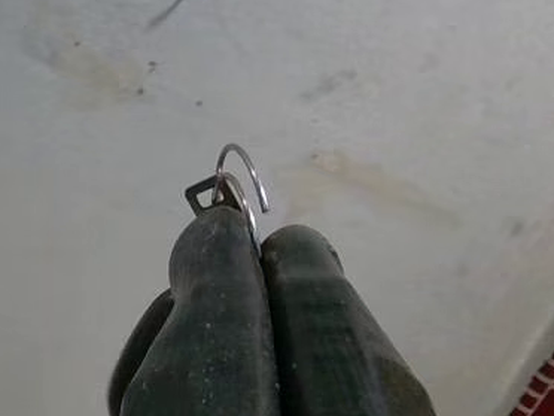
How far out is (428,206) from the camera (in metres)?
0.613

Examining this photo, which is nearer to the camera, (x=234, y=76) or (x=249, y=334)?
(x=249, y=334)

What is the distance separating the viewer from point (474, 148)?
1.965 feet

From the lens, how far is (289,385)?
6.2 centimetres

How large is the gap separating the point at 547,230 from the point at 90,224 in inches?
17.92

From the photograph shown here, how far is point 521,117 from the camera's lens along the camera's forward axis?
0.592 meters

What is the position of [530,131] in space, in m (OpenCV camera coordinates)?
(0.237, -0.071, 0.597)

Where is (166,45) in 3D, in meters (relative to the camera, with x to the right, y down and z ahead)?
(-0.102, -0.148, 0.552)

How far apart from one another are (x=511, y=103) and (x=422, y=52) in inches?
3.85

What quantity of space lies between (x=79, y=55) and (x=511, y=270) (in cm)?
47.5

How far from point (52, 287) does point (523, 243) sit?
1.582 ft

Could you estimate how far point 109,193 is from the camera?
0.587 meters

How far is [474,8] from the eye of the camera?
563mm

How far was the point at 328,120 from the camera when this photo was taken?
581mm

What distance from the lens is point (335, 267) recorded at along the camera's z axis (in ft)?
0.273

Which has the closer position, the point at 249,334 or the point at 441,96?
the point at 249,334

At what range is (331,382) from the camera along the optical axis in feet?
0.200

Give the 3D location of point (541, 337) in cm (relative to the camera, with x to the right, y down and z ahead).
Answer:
(27.6, 13.7, 66.0)

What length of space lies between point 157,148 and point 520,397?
1.515ft

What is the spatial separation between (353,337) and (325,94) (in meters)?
0.523
